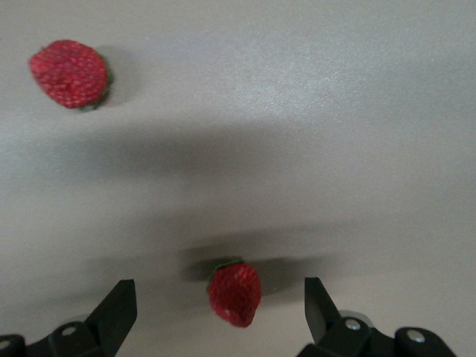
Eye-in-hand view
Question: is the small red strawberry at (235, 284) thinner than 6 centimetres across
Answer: yes

